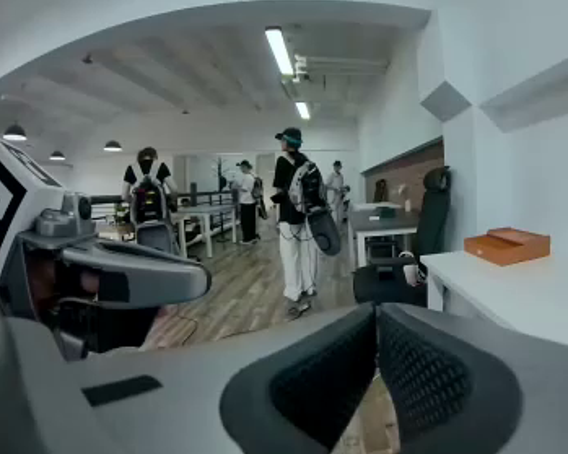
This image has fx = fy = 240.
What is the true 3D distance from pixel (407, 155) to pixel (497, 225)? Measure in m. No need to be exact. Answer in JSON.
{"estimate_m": 1.9}
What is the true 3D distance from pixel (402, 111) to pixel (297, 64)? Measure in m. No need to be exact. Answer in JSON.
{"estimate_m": 1.8}
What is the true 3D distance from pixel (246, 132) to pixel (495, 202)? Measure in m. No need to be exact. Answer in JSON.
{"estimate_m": 5.4}
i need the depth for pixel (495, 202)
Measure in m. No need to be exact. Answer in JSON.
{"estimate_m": 1.0}
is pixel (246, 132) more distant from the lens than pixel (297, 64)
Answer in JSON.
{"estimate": true}
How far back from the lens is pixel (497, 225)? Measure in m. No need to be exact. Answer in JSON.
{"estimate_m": 1.0}
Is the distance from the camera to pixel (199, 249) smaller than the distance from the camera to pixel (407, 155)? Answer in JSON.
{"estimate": false}
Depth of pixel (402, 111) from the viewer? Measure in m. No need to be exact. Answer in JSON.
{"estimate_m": 2.4}
